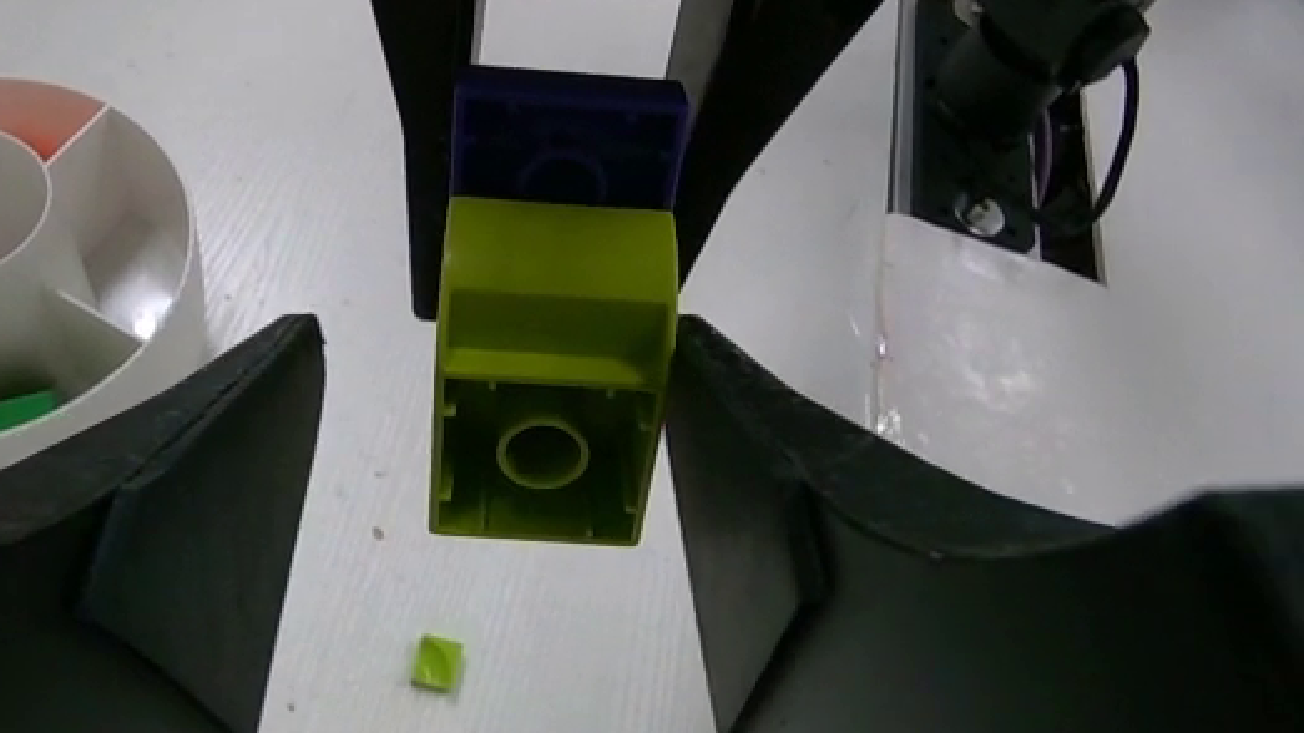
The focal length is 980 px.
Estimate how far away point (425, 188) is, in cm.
15.2
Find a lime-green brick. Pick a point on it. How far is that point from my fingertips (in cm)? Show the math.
Where the fingertips would meet: pixel (484, 334), depth ≈ 14.9 cm
Lime-green brick: pixel (557, 295), depth ≈ 12.6 cm
Ahead = object depth − fingertip depth = 12.6 − 14.9 = -2.3 cm
Right of the fingertips ≈ 1.0 cm
Down from the fingertips ≈ -0.8 cm
Distance = √(ahead² + right² + down²) = √((-2.3)² + 1.0² + (-0.8)²) = 2.6 cm
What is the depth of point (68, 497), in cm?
8.0
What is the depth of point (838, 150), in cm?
56.4
